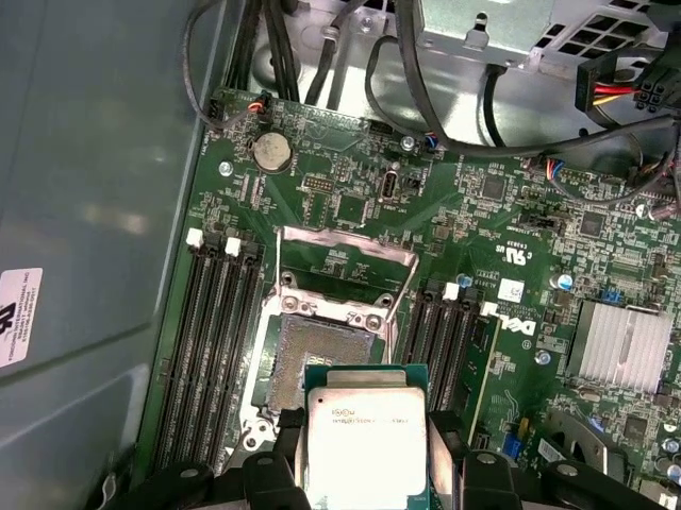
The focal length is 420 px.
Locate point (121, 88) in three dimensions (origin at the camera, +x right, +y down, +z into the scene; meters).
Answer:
(-0.079, -0.062, 0.150)

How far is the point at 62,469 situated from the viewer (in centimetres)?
17.4

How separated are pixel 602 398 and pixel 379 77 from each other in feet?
0.73

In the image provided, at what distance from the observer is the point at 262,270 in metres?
0.23

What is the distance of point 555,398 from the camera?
0.768 feet

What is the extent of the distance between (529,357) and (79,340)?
221 millimetres

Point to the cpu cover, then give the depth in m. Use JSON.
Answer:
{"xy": [351, 240], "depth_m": 0.225}

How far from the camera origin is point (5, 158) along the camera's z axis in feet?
0.35

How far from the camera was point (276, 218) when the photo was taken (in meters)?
0.23

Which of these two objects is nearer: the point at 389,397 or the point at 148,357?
the point at 389,397

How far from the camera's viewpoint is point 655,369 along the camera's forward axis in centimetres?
21.9

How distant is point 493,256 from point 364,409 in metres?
0.13

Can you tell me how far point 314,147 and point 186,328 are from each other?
122 mm

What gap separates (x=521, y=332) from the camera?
0.23 metres

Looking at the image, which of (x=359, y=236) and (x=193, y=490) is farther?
(x=359, y=236)

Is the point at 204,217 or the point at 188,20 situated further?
the point at 204,217

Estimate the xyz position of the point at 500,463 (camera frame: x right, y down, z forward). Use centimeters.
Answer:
(4.0, 5.1, 10.4)

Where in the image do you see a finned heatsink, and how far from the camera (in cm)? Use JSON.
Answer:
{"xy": [623, 340], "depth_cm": 22.2}

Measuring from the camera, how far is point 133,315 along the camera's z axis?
203 millimetres
